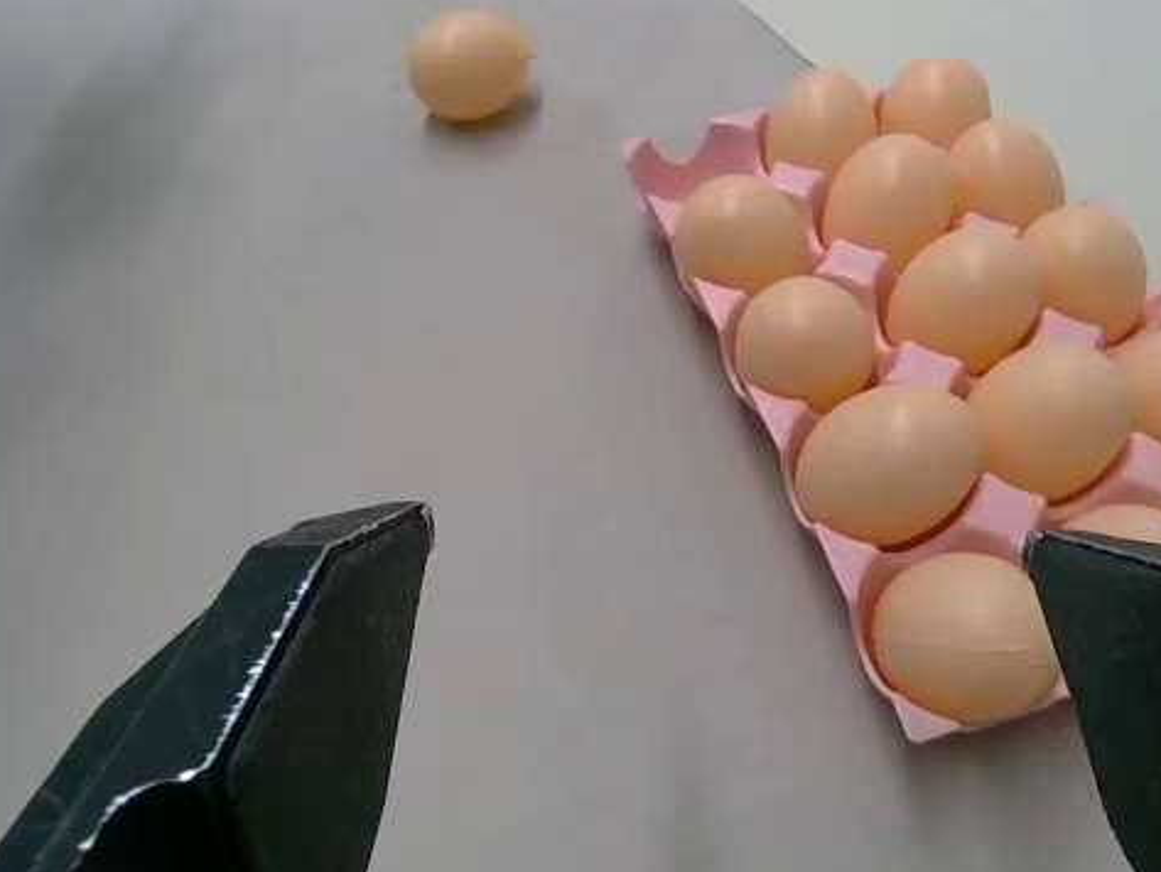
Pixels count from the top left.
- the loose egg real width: 5 cm.
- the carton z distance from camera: 23 cm.
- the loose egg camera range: 36 cm.
